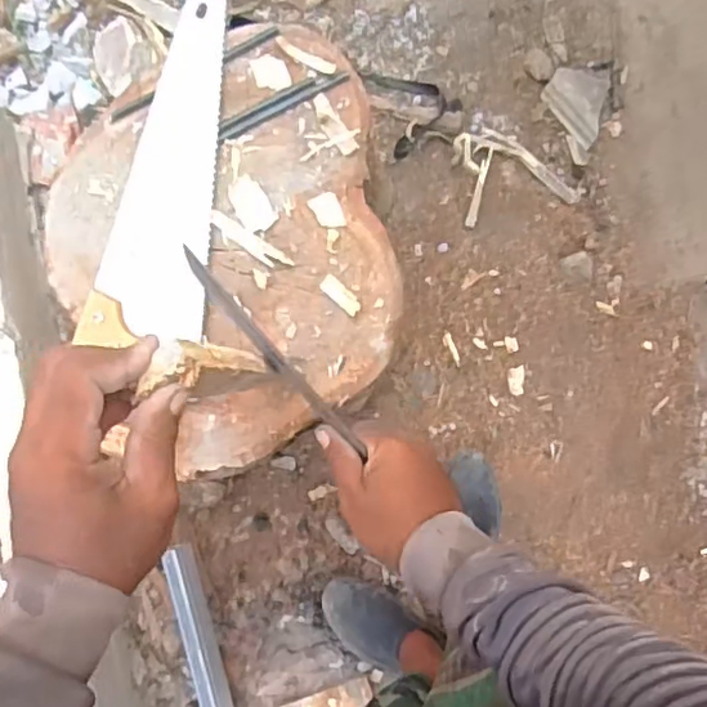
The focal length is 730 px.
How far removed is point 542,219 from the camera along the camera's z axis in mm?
1350

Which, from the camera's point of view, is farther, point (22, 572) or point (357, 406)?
point (357, 406)

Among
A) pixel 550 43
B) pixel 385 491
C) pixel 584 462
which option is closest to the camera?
pixel 385 491

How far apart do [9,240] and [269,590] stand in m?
0.704

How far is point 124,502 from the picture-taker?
0.375 metres

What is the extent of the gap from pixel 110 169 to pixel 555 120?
3.007ft

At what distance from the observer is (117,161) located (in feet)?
2.501

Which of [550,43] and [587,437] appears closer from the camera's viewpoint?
[587,437]

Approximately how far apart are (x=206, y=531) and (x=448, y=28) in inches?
39.37

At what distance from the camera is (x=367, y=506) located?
0.540m

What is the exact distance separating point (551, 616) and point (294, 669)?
0.886 m

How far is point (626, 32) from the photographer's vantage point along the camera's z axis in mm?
1404

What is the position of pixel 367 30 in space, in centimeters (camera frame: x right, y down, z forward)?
(2.7, -57.4, 134.8)

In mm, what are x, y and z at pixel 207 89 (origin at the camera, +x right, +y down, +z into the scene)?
(-144, -262, 758)

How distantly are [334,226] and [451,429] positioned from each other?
0.643 metres

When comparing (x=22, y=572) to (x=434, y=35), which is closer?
(x=22, y=572)

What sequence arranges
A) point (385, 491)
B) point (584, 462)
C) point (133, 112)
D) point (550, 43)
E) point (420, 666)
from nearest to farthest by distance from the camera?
point (385, 491)
point (133, 112)
point (420, 666)
point (584, 462)
point (550, 43)

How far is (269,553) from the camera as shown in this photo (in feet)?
4.160

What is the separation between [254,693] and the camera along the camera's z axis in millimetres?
1223

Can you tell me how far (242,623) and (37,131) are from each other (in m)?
0.904

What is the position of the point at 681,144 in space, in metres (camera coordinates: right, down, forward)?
(0.656, -0.414, 1.457)

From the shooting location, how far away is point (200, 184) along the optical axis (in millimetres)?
746

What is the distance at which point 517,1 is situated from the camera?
1427 mm
